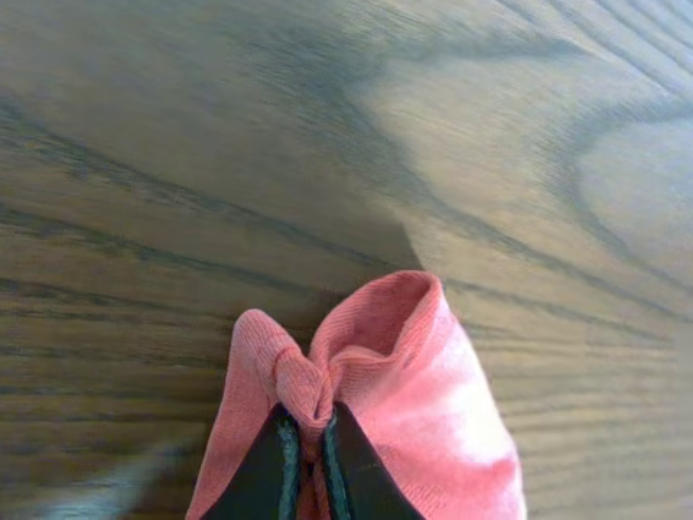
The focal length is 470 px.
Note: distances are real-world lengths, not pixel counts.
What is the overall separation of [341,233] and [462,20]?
77mm

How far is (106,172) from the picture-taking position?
93 mm

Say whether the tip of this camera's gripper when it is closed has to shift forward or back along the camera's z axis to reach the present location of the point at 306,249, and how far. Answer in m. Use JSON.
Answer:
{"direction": "forward", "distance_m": 0.022}

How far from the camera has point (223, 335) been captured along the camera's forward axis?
10.6cm

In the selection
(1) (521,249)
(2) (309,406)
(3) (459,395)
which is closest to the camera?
(2) (309,406)

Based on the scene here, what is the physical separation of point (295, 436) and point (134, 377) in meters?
0.041

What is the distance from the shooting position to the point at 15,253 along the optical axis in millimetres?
85

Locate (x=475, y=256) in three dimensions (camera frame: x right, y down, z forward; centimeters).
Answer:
(3.9, -0.1, 14.6)

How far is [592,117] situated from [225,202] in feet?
0.459

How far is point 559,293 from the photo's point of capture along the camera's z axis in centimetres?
16.6

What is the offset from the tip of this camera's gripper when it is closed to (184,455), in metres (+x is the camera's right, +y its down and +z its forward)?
(-0.028, 0.010, 0.007)

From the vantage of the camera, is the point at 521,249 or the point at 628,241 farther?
the point at 628,241

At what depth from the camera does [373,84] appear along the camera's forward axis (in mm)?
127

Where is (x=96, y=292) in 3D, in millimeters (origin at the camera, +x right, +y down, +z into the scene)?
(-51, 7, 92)

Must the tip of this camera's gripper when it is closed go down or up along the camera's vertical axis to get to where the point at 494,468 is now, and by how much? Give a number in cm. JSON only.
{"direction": "down", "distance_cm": 2.8}

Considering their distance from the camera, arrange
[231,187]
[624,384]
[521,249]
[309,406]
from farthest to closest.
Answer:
[624,384]
[521,249]
[231,187]
[309,406]

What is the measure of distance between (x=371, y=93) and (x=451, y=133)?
0.095 ft

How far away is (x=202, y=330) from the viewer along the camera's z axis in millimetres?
104

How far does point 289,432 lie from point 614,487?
16.3cm

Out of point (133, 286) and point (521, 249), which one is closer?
point (133, 286)

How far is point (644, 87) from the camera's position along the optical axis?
191mm

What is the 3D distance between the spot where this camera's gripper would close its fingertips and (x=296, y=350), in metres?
0.016

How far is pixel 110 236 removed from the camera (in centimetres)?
9.3

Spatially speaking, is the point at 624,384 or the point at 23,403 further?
the point at 624,384

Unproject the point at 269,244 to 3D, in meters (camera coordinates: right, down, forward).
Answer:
(-0.019, -0.004, 0.112)

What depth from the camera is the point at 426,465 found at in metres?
0.126
